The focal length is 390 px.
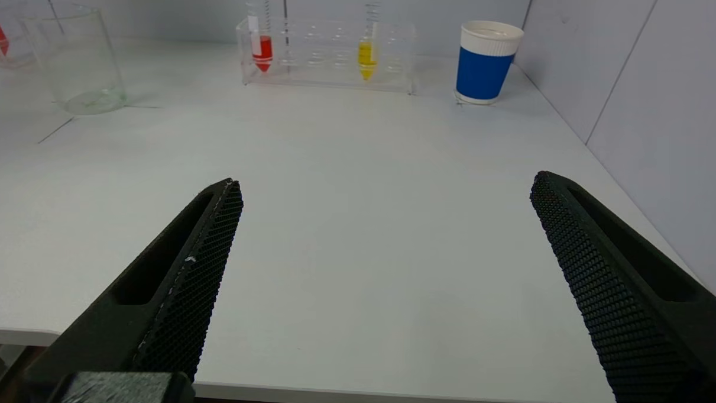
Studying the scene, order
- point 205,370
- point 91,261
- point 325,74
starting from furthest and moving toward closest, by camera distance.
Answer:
1. point 325,74
2. point 91,261
3. point 205,370

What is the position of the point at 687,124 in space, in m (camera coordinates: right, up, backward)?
(0.264, 0.061, -0.306)

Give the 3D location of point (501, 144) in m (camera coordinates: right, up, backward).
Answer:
(0.161, 0.063, -0.430)

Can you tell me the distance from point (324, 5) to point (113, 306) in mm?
656

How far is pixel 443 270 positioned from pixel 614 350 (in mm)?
198

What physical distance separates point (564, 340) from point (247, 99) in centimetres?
42.7

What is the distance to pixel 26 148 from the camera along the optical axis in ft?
1.241

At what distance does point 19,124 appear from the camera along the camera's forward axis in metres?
0.413

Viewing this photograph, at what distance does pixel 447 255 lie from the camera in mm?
291

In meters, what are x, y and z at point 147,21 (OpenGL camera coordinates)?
(-0.361, 0.309, -0.655)

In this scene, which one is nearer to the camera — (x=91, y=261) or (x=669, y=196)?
(x=91, y=261)

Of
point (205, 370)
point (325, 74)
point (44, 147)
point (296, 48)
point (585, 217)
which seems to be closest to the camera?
point (585, 217)

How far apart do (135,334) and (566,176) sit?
0.411m

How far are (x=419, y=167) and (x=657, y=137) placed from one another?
8.21 inches

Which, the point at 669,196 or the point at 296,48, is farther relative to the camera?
the point at 296,48

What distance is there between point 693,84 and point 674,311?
0.331 m

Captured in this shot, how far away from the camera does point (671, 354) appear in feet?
0.218

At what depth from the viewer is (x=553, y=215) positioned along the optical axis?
11.2 cm

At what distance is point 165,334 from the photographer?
7.3 centimetres

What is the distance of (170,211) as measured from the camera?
315 millimetres

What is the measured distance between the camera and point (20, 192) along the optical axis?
1.062 ft

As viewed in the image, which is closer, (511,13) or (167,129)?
(167,129)

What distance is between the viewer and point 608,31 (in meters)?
0.415
